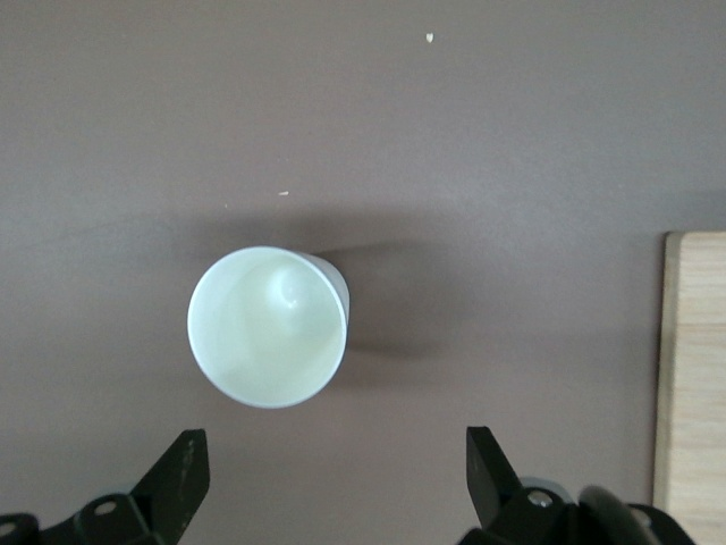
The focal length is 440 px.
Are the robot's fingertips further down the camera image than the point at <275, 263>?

yes

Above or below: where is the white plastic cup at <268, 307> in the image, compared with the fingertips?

above

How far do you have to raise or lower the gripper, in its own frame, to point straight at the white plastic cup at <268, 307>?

0.025 meters up

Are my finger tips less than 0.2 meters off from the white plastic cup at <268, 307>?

yes

